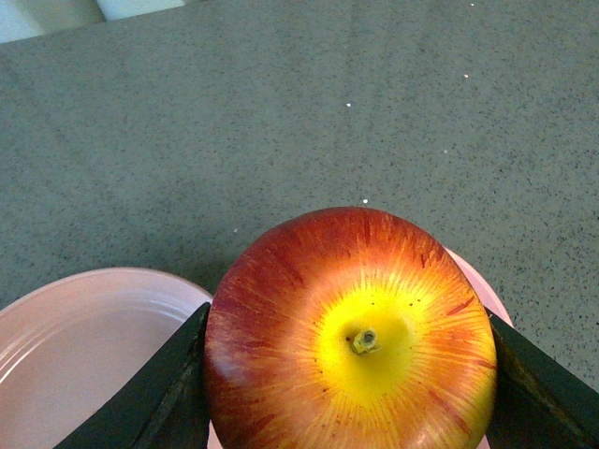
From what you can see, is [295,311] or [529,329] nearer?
[295,311]

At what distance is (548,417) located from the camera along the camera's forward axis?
0.065 m

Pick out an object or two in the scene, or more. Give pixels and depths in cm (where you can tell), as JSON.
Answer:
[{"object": "bowl", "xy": [482, 285]}, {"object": "plate", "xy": [84, 355], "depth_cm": 23.1}, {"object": "apple", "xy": [351, 337], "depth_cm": 7.9}]

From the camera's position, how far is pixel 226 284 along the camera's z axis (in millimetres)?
86

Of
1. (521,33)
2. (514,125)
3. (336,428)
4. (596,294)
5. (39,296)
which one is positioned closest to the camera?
(336,428)

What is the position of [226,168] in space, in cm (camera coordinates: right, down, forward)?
(-6.0, -5.1, 31.2)

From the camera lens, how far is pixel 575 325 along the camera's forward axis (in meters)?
0.247

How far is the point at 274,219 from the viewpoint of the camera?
0.943 feet

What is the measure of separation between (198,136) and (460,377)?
11.99 inches

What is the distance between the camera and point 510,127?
0.331m

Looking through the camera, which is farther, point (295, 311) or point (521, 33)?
point (521, 33)

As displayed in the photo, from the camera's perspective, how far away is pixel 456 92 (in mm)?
354

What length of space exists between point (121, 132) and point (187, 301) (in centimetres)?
19.1

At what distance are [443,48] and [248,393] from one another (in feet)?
1.358

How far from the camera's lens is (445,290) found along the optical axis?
3.19 inches

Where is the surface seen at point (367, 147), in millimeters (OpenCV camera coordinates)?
(59, -71, 322)

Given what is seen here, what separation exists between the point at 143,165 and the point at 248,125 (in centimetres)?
9.7

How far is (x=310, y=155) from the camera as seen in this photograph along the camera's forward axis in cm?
31.8
